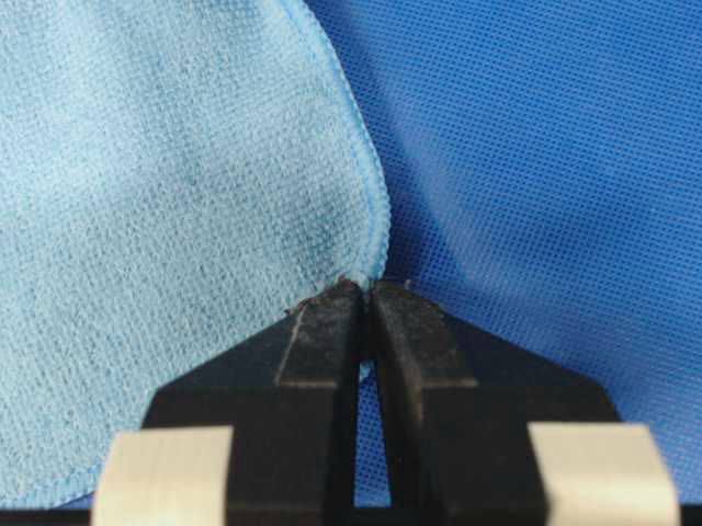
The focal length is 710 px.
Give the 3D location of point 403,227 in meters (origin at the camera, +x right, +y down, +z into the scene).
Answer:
(0.013, -0.010, 0.159)

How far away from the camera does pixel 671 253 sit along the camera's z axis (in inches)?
6.14

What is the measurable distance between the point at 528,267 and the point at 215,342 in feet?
0.24

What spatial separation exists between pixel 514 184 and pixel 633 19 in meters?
0.05

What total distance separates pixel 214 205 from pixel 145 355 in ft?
0.13

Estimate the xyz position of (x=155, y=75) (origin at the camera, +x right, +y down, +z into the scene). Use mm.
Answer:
(-45, -47, 169)

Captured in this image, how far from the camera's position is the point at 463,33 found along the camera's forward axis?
15.8cm

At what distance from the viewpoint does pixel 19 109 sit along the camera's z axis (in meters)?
0.17

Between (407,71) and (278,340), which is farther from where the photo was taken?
(407,71)

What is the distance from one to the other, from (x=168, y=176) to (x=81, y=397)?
0.179 feet

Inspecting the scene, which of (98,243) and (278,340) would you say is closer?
(278,340)

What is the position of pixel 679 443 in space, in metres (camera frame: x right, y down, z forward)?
(0.072, 0.037, 0.154)

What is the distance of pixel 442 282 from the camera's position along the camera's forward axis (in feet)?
0.51

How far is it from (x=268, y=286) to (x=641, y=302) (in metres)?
0.08

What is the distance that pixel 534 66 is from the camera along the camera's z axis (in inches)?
6.22

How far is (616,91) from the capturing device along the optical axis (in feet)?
0.52

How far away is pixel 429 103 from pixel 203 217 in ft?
0.19

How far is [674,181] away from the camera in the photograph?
6.19 inches

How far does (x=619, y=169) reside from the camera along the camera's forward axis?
15.7cm

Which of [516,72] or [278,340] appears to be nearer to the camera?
[278,340]

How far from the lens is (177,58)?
0.17m
